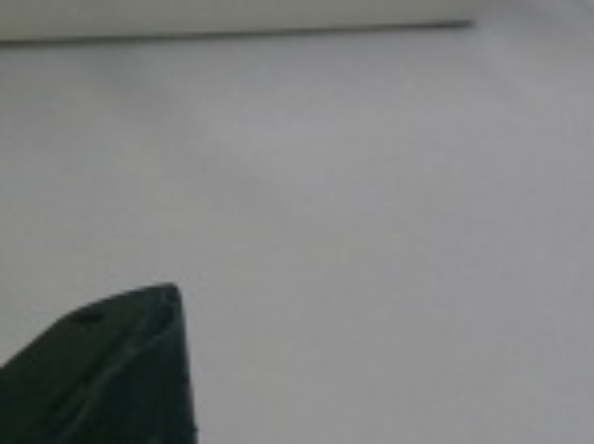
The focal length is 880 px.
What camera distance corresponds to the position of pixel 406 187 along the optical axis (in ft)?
1.04

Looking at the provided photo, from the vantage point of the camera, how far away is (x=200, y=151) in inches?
12.39

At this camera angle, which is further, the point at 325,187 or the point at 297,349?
the point at 325,187

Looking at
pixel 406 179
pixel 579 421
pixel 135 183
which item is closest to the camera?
pixel 579 421

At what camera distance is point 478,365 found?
246 millimetres

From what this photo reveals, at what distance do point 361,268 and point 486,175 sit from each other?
0.277ft

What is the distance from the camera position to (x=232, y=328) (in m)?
0.25

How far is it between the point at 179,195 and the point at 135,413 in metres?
0.22

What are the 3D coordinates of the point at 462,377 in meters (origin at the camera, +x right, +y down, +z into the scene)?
(0.047, 0.044, 0.242)

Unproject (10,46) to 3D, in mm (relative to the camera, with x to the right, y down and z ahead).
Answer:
(-101, -63, 351)

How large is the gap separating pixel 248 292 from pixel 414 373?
0.05 metres

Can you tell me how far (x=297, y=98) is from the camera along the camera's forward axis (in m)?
0.36

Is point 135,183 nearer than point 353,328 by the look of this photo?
No

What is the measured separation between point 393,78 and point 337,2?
1.73 inches

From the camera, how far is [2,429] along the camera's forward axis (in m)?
0.07

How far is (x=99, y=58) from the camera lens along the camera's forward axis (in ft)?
1.17

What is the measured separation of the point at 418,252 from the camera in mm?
286

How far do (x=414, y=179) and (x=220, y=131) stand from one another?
71 millimetres

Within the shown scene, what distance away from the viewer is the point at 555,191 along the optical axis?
1.088 feet

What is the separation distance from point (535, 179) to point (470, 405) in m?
0.13

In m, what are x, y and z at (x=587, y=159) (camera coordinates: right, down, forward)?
(0.122, -0.027, 0.357)

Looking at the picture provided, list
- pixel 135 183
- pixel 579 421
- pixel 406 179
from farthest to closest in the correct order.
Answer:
pixel 406 179, pixel 135 183, pixel 579 421

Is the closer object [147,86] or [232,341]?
[232,341]
